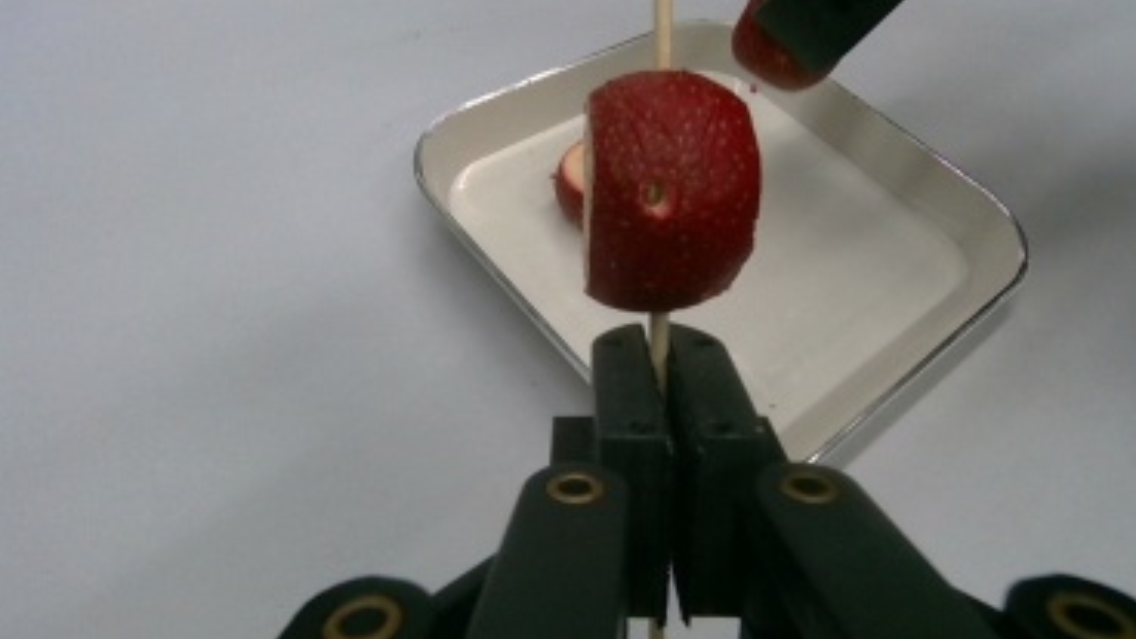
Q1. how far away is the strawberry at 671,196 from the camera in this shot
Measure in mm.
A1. 81 mm.

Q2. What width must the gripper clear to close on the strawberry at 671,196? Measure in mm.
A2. 22 mm.

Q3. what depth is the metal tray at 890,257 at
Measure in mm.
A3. 217 mm.

